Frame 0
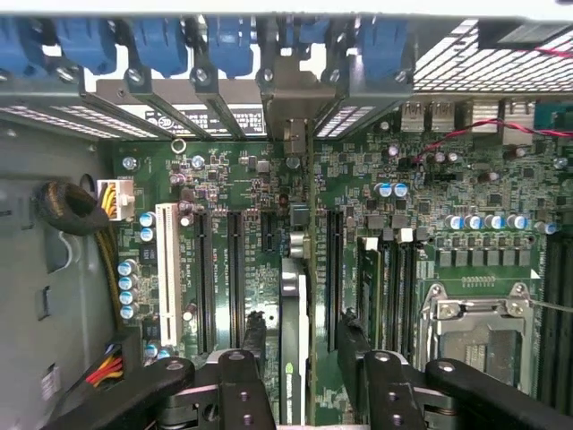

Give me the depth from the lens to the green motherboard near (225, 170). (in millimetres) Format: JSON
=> {"estimate_mm": 218}
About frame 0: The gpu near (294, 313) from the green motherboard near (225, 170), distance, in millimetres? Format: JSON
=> {"estimate_mm": 104}
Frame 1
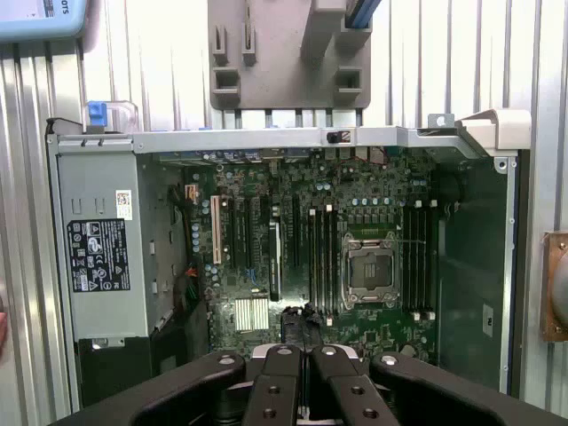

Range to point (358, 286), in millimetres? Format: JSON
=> {"estimate_mm": 294}
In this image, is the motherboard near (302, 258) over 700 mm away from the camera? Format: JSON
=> {"estimate": false}
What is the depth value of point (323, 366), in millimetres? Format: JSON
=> {"estimate_mm": 101}
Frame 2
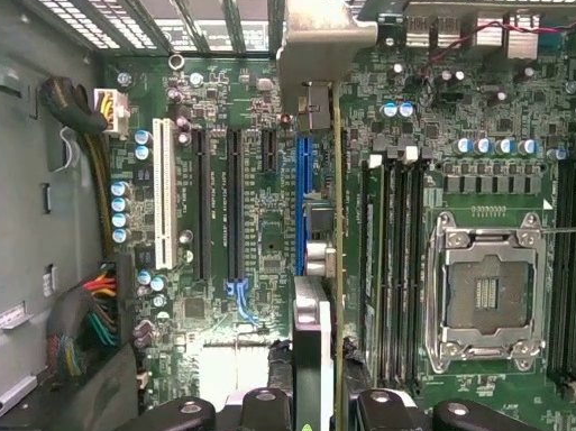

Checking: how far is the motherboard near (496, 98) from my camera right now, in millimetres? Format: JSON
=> {"estimate_mm": 260}
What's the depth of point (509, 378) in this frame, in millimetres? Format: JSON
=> {"estimate_mm": 280}
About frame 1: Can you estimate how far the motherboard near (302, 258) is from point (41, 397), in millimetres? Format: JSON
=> {"estimate_mm": 232}
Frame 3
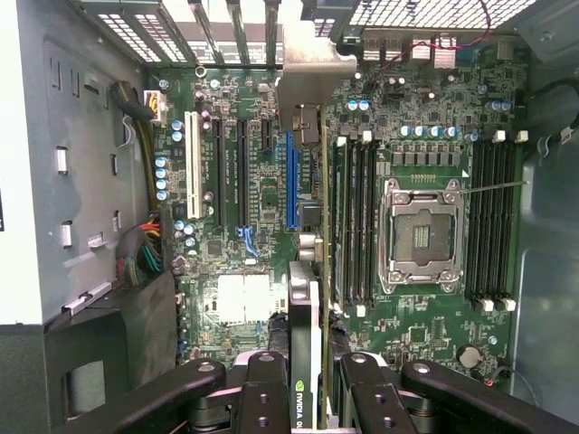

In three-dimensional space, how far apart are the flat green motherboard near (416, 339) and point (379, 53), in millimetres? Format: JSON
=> {"estimate_mm": 253}
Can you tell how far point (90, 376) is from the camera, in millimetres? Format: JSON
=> {"estimate_mm": 183}
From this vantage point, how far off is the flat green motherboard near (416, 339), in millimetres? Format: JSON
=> {"estimate_mm": 329}
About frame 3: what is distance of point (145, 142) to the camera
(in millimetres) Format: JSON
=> {"estimate_mm": 286}
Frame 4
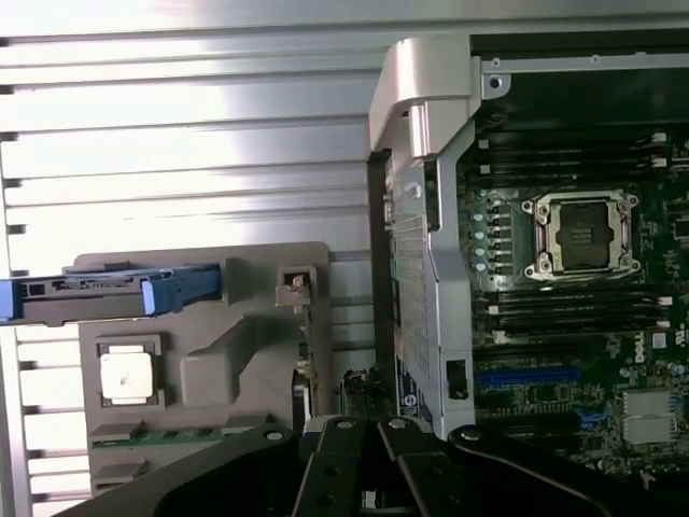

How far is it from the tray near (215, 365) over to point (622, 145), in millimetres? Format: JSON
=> {"estimate_mm": 363}
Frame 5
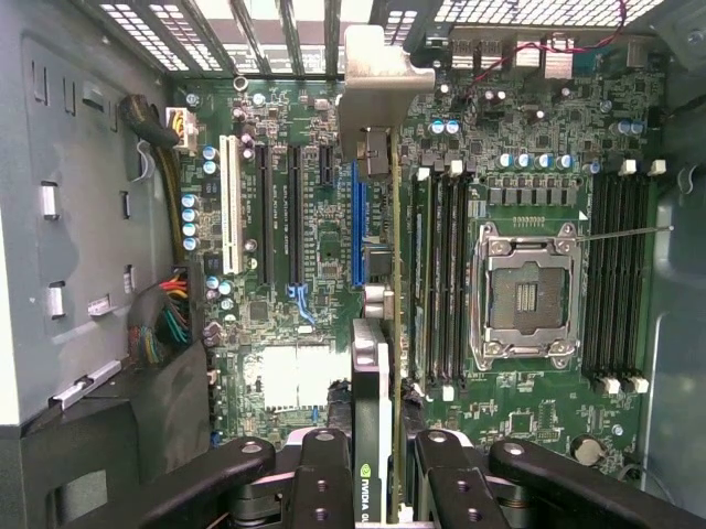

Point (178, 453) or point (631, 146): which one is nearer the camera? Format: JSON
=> {"estimate": "point (178, 453)"}
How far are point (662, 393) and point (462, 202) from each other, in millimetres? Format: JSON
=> {"estimate_mm": 193}
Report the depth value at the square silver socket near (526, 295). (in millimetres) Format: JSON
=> {"estimate_mm": 297}
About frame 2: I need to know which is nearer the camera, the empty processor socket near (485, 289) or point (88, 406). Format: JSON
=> {"estimate": "point (88, 406)"}
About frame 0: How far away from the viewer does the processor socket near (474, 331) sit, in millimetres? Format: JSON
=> {"estimate_mm": 229}
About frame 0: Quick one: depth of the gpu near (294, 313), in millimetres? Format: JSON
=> {"estimate_mm": 152}
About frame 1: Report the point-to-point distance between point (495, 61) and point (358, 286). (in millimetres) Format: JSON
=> {"estimate_mm": 201}
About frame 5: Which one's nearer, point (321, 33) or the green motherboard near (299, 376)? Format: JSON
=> {"estimate": "point (321, 33)"}
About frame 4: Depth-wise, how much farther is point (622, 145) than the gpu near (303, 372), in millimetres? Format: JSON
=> {"estimate_mm": 49}
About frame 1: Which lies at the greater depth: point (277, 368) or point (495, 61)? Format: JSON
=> {"estimate": "point (495, 61)"}
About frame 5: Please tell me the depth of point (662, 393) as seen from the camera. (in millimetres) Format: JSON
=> {"estimate_mm": 297}
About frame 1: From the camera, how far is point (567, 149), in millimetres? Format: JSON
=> {"estimate_mm": 256}
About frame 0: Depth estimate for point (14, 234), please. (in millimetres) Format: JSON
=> {"estimate_mm": 145}
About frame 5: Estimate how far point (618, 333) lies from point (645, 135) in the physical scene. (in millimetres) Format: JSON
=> {"estimate_mm": 137}
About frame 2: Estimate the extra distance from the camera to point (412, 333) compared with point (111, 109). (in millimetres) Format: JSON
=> {"estimate_mm": 36}
